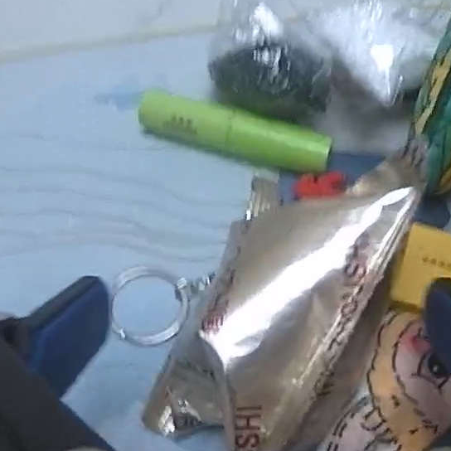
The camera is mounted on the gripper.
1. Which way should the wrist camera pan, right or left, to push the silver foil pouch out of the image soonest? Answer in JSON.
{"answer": "left"}
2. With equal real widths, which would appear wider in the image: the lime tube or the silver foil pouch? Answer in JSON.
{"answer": "the silver foil pouch"}
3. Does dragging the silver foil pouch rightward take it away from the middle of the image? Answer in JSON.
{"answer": "yes"}
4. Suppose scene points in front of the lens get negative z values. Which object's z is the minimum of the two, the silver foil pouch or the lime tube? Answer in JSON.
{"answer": "the lime tube"}
